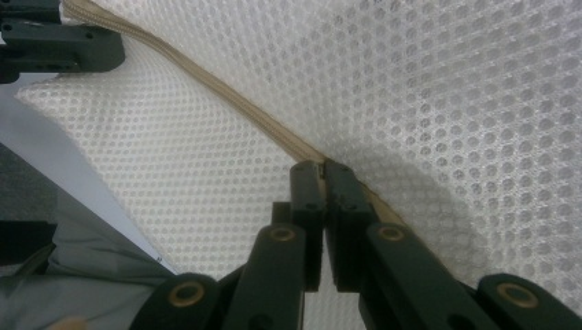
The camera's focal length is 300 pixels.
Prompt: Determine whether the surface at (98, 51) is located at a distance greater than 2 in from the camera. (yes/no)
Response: Yes.

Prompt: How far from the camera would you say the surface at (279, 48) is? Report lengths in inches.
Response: 4 in.

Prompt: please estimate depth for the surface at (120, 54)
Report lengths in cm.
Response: 12 cm.

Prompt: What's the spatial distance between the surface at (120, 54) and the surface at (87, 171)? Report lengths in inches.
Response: 5 in.

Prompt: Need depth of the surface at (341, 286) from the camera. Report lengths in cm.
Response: 7 cm.

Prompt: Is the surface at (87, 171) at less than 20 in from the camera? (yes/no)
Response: Yes.

